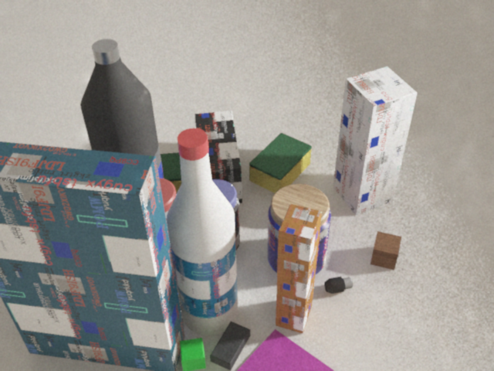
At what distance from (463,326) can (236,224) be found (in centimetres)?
32.7

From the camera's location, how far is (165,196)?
30.02 inches

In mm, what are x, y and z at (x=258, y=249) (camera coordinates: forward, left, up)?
(882, -17, -93)

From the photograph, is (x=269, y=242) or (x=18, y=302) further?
(x=269, y=242)

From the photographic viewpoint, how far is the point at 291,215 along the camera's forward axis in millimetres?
674

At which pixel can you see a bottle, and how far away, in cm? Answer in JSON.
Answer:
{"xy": [202, 242], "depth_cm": 65.1}

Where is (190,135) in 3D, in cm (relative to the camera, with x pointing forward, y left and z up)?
(59.9, 5.6, 4.9)

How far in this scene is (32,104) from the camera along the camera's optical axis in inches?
44.86

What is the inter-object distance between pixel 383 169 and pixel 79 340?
47.6cm

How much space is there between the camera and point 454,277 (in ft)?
2.760

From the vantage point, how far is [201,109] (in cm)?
112.2

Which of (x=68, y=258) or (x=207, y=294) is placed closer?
(x=68, y=258)

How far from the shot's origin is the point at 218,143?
93.5cm

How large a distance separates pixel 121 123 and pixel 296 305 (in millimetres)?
307

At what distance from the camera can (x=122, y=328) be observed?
686 millimetres

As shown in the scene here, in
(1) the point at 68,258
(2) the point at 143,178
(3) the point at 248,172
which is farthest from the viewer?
(3) the point at 248,172

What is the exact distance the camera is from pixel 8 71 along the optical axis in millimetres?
1220

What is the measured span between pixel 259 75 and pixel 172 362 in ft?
2.129

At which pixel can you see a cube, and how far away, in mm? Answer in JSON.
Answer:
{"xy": [386, 250], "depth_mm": 832}
